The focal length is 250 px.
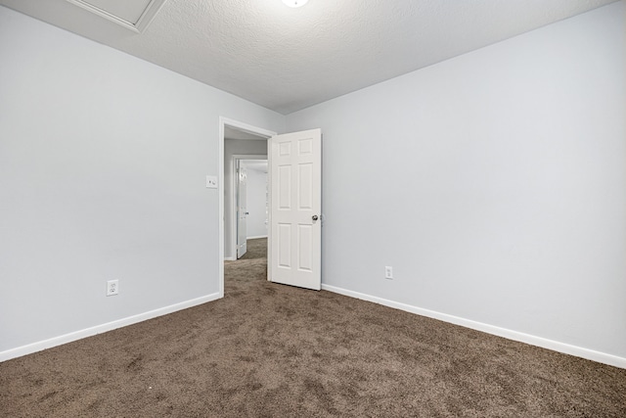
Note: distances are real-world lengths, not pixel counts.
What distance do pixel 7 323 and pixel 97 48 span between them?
2171 millimetres

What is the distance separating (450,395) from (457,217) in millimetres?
1443

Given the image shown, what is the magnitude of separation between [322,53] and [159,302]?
2.80 meters

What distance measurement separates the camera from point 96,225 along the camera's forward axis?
2.09 metres

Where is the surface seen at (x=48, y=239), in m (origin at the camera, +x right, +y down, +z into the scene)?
(-1.97, 0.23, 1.88)

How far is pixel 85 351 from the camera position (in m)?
1.82

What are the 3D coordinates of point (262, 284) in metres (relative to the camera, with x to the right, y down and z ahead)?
(-0.69, 1.03, 3.47)

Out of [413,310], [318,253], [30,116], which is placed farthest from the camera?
[318,253]

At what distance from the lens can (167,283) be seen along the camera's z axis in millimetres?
2529

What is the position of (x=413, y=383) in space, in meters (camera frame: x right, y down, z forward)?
(0.60, 1.03, 1.50)

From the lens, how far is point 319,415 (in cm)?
126

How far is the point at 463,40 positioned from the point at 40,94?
10.8ft

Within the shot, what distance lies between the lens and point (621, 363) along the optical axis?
1647 mm

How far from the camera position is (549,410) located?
4.28 ft

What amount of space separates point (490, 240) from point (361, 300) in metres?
1.45

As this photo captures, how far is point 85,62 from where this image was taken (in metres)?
2.05

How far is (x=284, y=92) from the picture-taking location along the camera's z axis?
3051 mm

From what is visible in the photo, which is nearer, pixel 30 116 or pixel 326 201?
pixel 30 116

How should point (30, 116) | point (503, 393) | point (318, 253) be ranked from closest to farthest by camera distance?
point (503, 393) < point (30, 116) < point (318, 253)

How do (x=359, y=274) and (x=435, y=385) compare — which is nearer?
(x=435, y=385)

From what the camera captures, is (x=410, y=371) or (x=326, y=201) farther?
(x=326, y=201)

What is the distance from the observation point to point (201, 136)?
2818 millimetres

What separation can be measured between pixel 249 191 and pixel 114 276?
6.84 m
